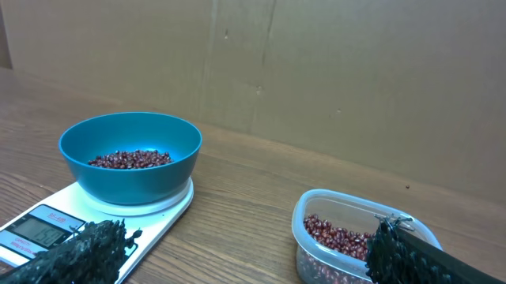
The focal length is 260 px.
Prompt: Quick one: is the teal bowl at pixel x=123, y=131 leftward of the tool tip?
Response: yes

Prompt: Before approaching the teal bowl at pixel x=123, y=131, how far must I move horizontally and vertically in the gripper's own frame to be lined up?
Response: 19.8 cm to the left, 7.9 cm down

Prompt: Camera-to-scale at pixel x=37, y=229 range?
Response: 27.9 cm

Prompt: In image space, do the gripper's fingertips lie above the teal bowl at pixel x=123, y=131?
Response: no

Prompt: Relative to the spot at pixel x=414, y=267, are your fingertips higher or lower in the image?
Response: higher

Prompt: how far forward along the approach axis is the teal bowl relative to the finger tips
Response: 29.2 cm

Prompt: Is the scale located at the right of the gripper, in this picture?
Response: no

